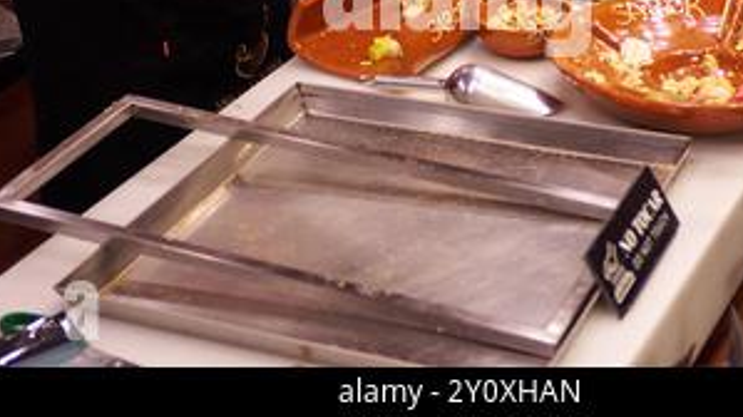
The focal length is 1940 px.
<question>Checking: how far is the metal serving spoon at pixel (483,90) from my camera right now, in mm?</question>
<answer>2155mm.</answer>
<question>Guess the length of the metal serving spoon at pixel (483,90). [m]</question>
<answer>0.212m.</answer>
